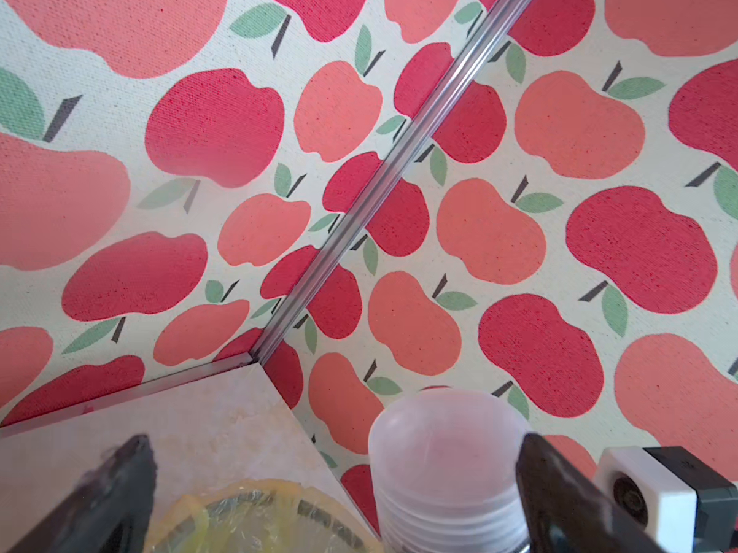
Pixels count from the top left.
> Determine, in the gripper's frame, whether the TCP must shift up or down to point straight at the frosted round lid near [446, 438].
In the gripper's own frame, pointing straight at the frosted round lid near [446, 438] requires the gripper to move down.
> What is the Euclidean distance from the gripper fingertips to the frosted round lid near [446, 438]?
Around 68 millimetres to the frosted round lid near [446, 438].
